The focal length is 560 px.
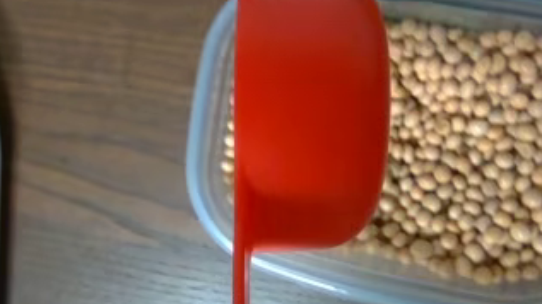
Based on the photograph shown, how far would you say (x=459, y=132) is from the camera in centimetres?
22.3

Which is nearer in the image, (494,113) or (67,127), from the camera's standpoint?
(494,113)

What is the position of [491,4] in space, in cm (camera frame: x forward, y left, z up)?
(20.1, -7.6, 5.1)

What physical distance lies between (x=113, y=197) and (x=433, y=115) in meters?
0.17

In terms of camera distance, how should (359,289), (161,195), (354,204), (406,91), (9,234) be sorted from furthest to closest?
(9,234) > (161,195) > (406,91) > (359,289) > (354,204)

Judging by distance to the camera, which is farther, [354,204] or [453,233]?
[453,233]

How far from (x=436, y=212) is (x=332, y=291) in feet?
0.17

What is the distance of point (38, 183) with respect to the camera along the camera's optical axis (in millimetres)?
311

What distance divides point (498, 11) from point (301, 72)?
13.2 cm

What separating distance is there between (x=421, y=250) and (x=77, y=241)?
19.2 centimetres

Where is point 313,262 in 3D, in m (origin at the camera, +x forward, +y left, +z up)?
(0.213, -0.016, -0.043)

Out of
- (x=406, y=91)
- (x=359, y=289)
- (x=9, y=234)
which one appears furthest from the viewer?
(x=9, y=234)

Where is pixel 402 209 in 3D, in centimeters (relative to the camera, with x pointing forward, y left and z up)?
(22.4, -5.2, -2.3)

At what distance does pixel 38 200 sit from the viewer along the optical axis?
12.27 inches

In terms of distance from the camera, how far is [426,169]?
224 mm

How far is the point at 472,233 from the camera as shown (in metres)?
0.22

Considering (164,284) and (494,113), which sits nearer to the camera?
(494,113)

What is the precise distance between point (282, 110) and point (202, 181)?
12.5cm

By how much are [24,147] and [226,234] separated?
6.31 inches

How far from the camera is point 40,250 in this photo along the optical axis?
1.030 ft

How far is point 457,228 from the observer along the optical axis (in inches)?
8.58

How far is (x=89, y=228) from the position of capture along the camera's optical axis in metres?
0.31

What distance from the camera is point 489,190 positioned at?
0.22m
